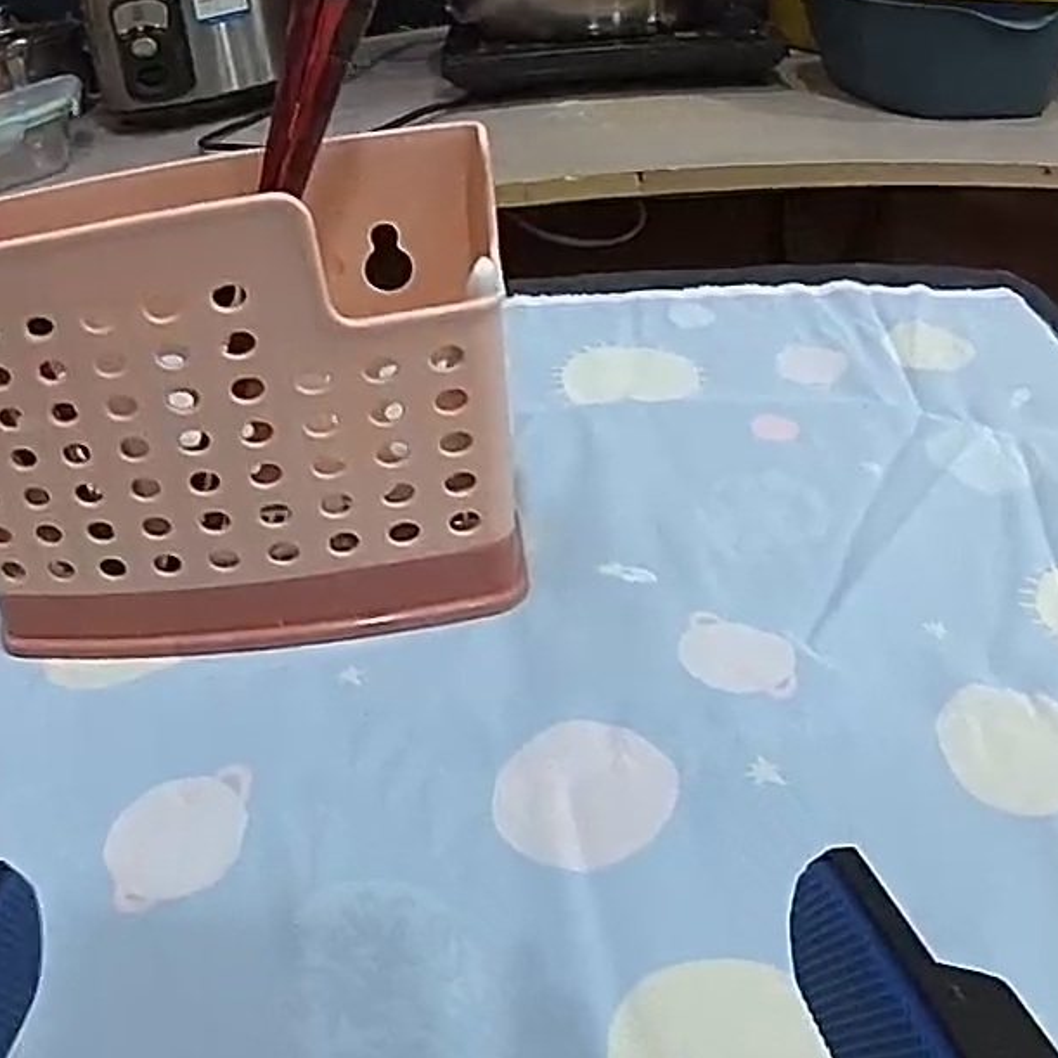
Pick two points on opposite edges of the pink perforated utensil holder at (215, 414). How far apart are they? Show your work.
Real size: about 15.9 cm
Opposite edges: (174, 163), (242, 649)
Size in the image = sqrt((242 - 174)^2 + (649 - 163)^2) = 491 px
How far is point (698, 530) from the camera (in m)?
0.360
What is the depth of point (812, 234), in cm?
72.6
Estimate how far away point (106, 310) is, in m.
0.281
